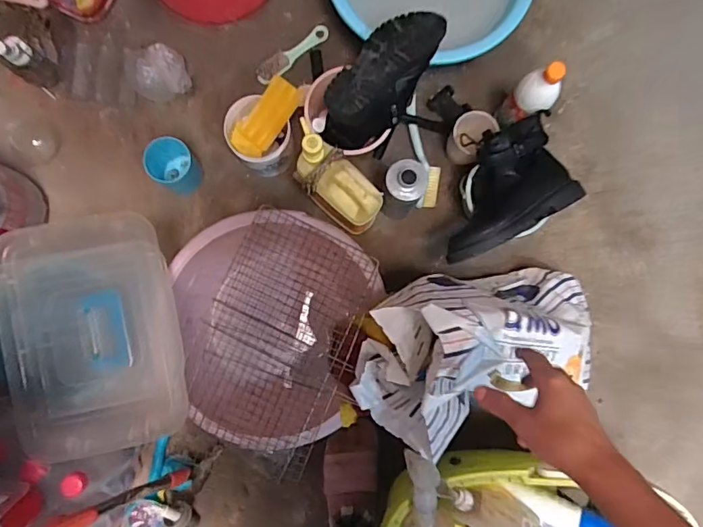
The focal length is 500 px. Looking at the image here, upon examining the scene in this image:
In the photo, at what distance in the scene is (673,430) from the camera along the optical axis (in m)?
0.964

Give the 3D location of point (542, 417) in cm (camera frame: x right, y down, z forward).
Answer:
(15.3, 12.4, 40.2)

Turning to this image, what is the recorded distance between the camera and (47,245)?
0.718 metres

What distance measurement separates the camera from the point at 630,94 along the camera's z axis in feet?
3.376

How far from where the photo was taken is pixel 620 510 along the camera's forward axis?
32.6cm

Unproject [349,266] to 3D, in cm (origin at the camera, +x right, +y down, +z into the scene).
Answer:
(-0.4, 0.5, 78.6)

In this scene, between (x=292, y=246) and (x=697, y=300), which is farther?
(x=697, y=300)

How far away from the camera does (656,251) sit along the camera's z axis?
3.268 feet

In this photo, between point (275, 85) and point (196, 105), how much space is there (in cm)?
23.7

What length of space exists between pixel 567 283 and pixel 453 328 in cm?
38.5

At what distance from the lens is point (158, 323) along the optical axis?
731mm

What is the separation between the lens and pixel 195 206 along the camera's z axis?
3.168 feet

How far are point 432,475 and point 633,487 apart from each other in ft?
1.138

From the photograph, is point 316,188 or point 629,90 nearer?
point 316,188

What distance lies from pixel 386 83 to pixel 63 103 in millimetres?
622

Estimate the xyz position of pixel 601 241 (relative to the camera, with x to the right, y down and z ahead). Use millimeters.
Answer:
(492, -43, 983)

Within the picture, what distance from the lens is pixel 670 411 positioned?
0.971m

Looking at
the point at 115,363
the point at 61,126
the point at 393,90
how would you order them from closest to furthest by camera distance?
1. the point at 115,363
2. the point at 393,90
3. the point at 61,126

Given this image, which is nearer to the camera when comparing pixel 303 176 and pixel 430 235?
pixel 303 176

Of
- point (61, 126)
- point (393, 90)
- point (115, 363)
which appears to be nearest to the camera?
point (115, 363)

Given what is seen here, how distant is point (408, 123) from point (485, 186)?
0.771 ft

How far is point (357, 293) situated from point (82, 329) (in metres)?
0.400

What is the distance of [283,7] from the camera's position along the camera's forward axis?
100.5 cm
